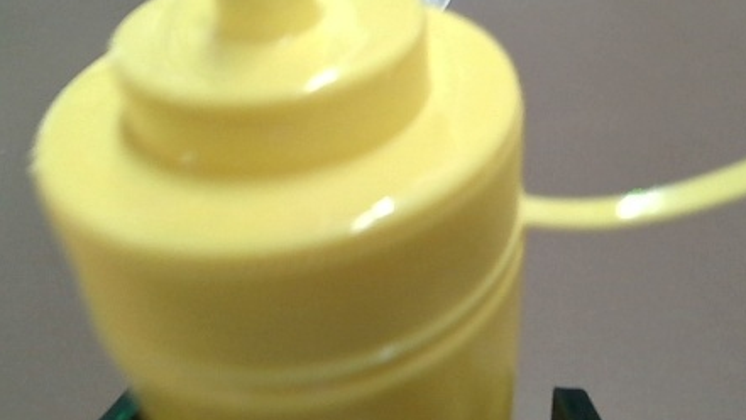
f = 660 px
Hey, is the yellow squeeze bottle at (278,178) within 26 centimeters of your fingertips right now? yep
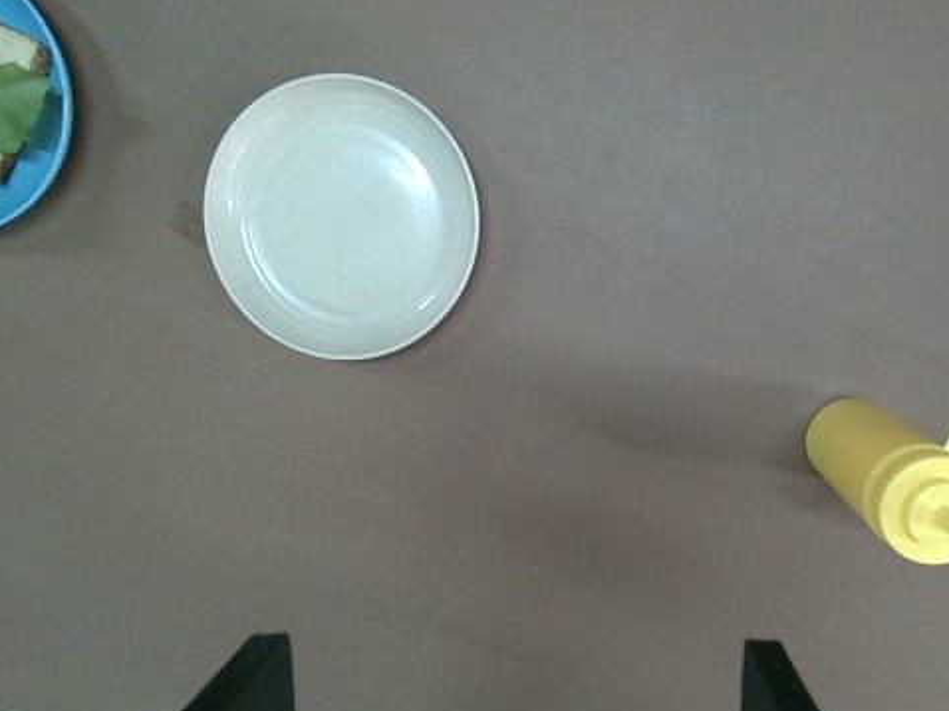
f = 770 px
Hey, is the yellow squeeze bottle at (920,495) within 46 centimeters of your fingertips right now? yep
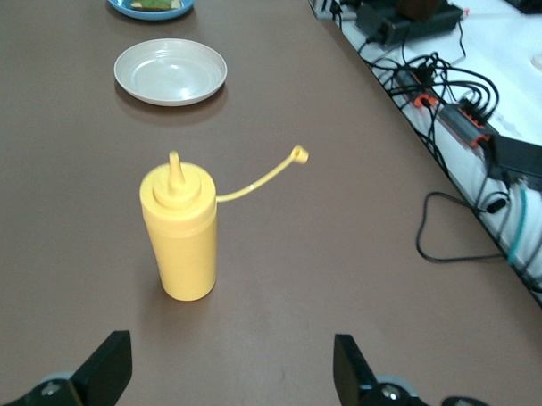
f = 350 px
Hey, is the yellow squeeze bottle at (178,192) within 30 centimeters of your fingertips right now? yep
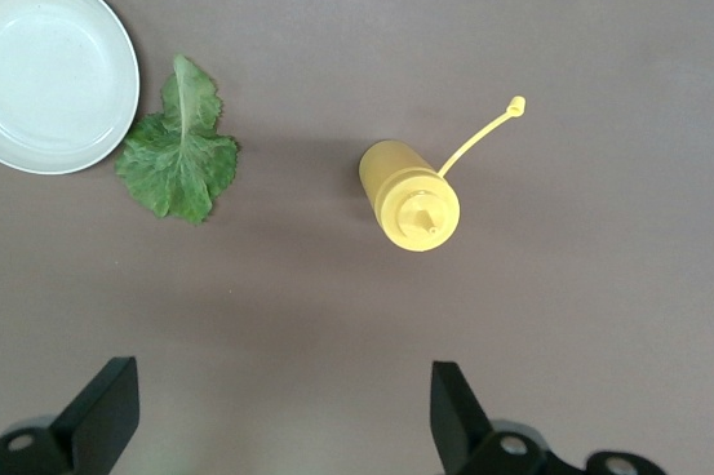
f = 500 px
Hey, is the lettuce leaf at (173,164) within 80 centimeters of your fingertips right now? yep
